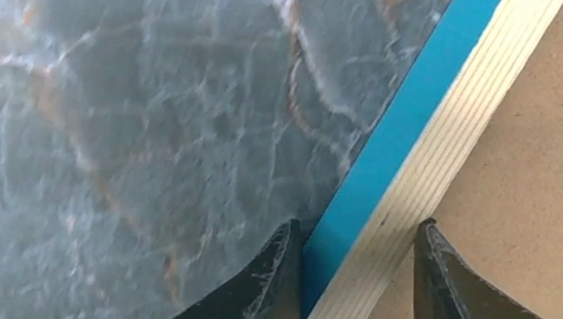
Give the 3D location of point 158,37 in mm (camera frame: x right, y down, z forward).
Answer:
(-25, -26, 132)

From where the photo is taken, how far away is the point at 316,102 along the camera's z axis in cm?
14.5

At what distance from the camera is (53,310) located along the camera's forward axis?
0.147 meters

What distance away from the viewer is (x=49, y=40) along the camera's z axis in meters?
0.127

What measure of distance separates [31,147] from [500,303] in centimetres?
10.0

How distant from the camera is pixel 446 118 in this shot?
14.0 centimetres

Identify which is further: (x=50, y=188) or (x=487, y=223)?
(x=487, y=223)

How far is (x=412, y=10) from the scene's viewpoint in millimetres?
143

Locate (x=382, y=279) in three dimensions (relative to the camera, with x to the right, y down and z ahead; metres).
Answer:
(0.027, 0.031, 0.153)

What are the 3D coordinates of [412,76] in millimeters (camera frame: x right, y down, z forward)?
(33, -21, 146)

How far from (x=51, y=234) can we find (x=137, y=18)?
2.03 inches

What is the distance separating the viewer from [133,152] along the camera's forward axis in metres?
0.139

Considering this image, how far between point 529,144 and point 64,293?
0.122 meters

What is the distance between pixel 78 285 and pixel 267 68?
67 mm

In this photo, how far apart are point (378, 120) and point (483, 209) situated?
0.039 meters

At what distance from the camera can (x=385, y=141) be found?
14.7 centimetres

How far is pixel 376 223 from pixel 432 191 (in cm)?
1.6

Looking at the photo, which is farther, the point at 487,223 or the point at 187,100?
the point at 487,223

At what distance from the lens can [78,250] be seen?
143 mm

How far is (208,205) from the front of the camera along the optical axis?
0.482 feet
